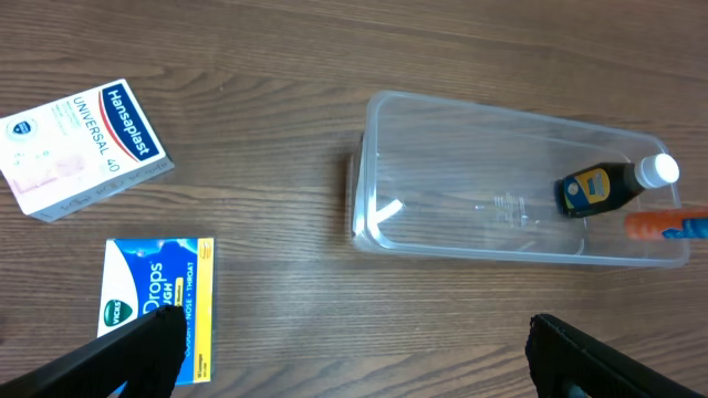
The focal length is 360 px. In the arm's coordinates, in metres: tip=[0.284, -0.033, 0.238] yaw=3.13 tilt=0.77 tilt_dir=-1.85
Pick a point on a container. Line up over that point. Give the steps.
Container: pixel (460, 161)
Where the gripper would land: (283, 308)
Error right in the image ≈ 0.189 m
Error up in the image ≈ 0.163 m
Image right, in the arm's axes = (cos(yaw), sin(yaw)) = (cos(3.13), sin(3.13)) = (-1.000, 0.012)
Image up, in the arm's axes = (-sin(yaw), cos(yaw)) = (-0.012, -1.000)
Move = error right × image right + error up × image up = 0.189 × (-1.000, 0.012) + 0.163 × (-0.012, -1.000) = (-0.191, -0.161) m
New position = tip + move = (0.284, -0.033) + (-0.191, -0.161) = (0.093, -0.194) m
Distance to move = √((-0.191)² + (-0.161)²) = 0.250 m
Already lined up (within 0.02 m)? 0.250 ≥ 0.02, so no
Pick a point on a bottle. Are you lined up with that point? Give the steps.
Bottle: pixel (599, 188)
Where the gripper would land: (283, 308)
Error right in the image ≈ 0.315 m
Error up in the image ≈ 0.125 m
Image right, in the arm's axes = (cos(yaw), sin(yaw)) = (cos(3.13), sin(3.13)) = (-1.000, 0.012)
Image up, in the arm's axes = (-sin(yaw), cos(yaw)) = (-0.012, -1.000)
Move = error right × image right + error up × image up = 0.315 × (-1.000, 0.012) + 0.125 × (-0.012, -1.000) = (-0.317, -0.121) m
New position = tip + move = (0.284, -0.033) + (-0.317, -0.121) = (-0.033, -0.154) m
Distance to move = √((-0.317)² + (-0.121)²) = 0.339 m
Lined up (within 0.02 m)? 0.339 ≥ 0.02, so no
